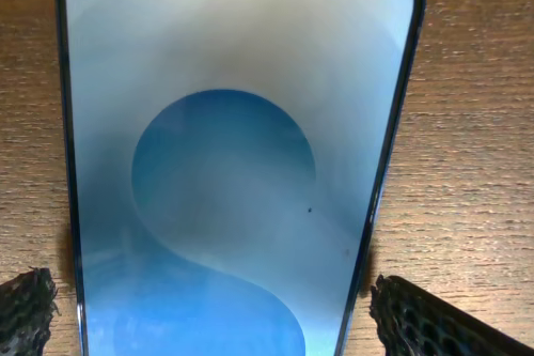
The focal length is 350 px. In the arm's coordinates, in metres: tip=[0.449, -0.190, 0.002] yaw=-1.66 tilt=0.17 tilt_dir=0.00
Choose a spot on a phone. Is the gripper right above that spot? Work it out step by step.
Phone: pixel (235, 73)
Spot straight below the gripper: (217, 285)
Gap right in the image ≈ 0.004 m
Gap up in the image ≈ 0.059 m
Image right, in the arm's axes = (cos(yaw), sin(yaw)) = (cos(-1.66), sin(-1.66)) = (-0.089, -0.996)
Image up, in the arm's axes = (-sin(yaw), cos(yaw)) = (0.996, -0.089)
Move = gap right · image right + gap up · image up = 0.004 · (-0.089, -0.996) + 0.059 · (0.996, -0.089) = (0.058, -0.009) m
Goal = tip + move = (0.449, -0.190) + (0.058, -0.009) = (0.507, -0.199) m
Distance to move = √(0.058² + (-0.009)²) = 0.059 m
Lined up (within 0.02 m)? 0.059 ≥ 0.02, so no
